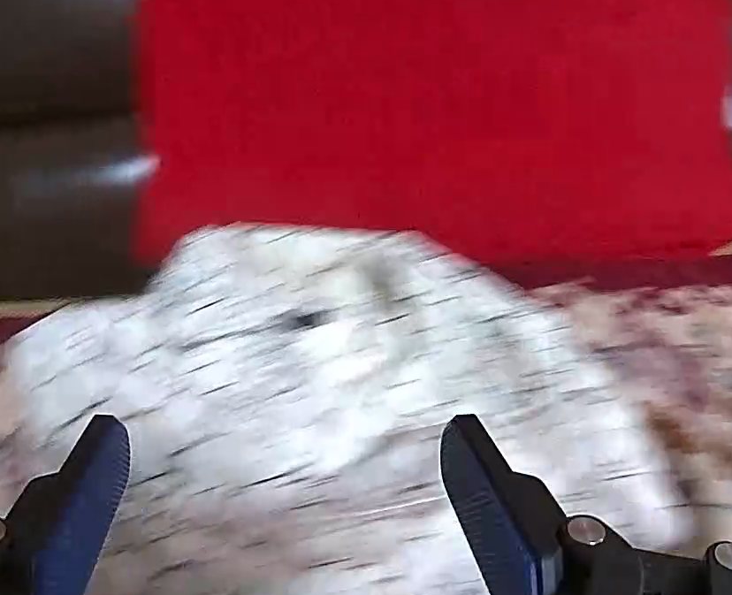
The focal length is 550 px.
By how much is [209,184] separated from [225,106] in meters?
0.078

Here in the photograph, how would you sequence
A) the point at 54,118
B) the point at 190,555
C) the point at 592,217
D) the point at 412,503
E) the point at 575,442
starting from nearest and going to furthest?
1. the point at 190,555
2. the point at 412,503
3. the point at 575,442
4. the point at 54,118
5. the point at 592,217

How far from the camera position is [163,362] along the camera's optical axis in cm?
39.0

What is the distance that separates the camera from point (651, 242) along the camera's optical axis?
674 millimetres

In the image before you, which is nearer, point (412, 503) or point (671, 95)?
point (412, 503)

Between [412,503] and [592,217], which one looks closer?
[412,503]

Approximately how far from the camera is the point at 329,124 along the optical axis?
52.2 centimetres

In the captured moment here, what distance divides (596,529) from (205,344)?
0.366 meters

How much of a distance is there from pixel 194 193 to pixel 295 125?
0.395ft

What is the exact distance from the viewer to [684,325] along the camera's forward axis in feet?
1.786

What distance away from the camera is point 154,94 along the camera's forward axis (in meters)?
0.471

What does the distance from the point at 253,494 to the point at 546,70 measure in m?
0.569

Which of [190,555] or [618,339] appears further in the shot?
[618,339]

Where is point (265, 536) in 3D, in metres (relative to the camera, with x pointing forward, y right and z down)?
(0.303, -0.057, 0.146)

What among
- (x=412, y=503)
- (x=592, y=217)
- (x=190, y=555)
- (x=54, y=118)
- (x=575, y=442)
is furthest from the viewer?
(x=592, y=217)

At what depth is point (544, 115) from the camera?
0.604 metres

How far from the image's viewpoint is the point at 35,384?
0.359m

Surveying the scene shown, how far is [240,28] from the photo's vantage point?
0.475 meters

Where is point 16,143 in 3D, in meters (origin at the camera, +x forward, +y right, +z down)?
(0.434, -0.338, -0.152)

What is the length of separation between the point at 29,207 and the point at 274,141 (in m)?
0.248

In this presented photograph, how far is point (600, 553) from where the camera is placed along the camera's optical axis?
0.238 feet

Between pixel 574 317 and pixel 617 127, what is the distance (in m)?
0.305

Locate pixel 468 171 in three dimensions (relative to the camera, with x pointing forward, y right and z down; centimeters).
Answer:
(58.3, 11.6, -13.7)
